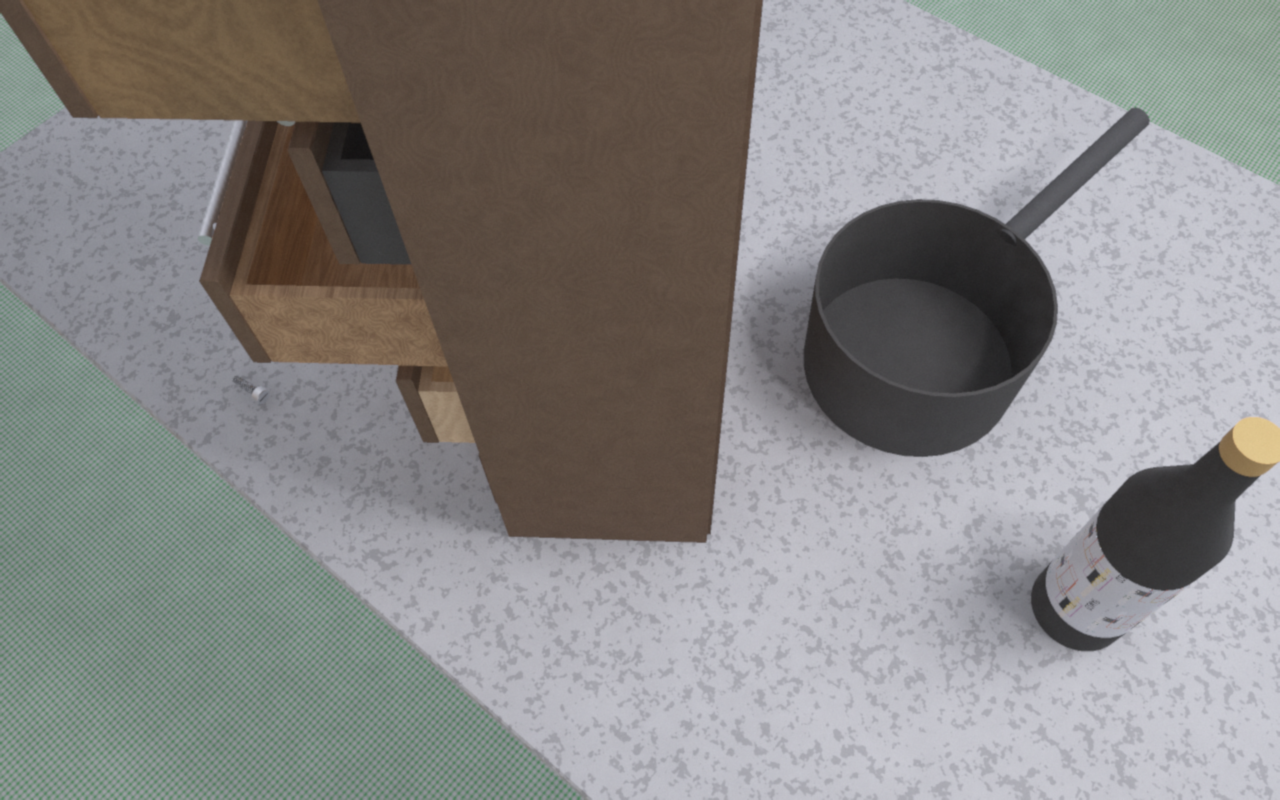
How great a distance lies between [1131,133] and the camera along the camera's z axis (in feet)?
3.021

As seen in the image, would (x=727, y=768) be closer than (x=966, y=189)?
Yes

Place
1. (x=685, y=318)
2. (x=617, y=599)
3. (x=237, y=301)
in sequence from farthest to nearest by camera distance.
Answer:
(x=617, y=599) → (x=237, y=301) → (x=685, y=318)

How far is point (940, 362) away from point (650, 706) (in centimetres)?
41.2

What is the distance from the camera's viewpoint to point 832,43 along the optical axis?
3.862 ft

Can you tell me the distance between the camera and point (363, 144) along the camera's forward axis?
0.571m

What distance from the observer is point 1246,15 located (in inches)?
88.22

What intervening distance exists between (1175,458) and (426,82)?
0.760 m

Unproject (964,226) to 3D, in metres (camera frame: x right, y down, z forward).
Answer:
(0.290, -0.155, 0.931)

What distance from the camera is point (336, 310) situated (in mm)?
643

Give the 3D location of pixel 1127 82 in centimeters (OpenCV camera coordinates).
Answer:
(100.7, -65.6, 215.4)

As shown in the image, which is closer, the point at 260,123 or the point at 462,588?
the point at 260,123

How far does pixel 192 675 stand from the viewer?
1.598m

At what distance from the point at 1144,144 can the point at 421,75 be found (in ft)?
2.999

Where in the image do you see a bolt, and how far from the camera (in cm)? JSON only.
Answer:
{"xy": [256, 392], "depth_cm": 95.5}

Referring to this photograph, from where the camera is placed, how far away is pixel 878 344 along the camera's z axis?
38.48 inches

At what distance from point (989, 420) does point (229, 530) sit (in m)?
1.290

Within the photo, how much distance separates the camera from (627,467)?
76.5 cm
